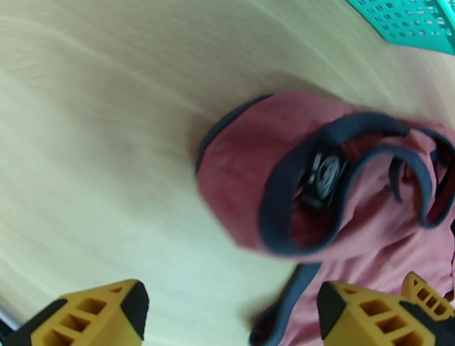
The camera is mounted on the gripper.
In the eye-in-hand camera, the up/down gap between the gripper's aim and the small label at pixel [324, 174] is 0.9 inches up.
The forward distance from the fingertips along the tool axis to the small label at pixel [324, 174] is 2.7 inches.
